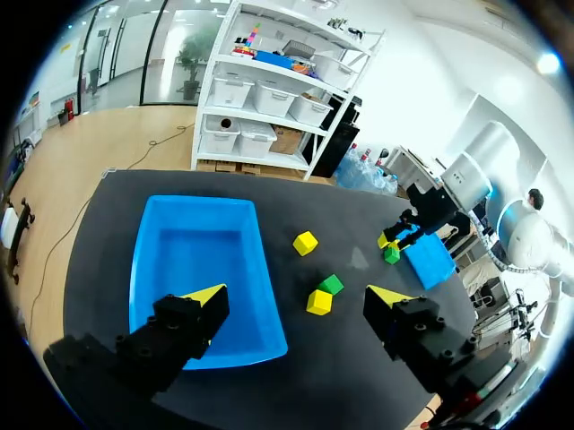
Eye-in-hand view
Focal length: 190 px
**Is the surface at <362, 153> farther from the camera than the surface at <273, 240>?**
yes

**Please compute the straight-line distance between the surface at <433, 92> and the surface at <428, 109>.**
around 33.2 centimetres

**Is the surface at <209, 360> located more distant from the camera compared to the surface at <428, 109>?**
no

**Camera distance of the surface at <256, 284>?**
around 24.1 centimetres

